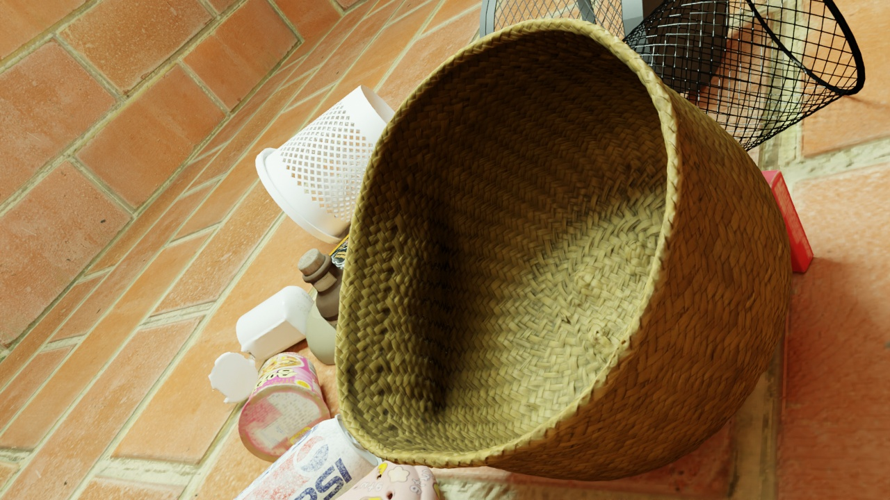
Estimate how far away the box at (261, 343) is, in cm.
88.7
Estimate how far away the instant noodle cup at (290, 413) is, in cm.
73.4
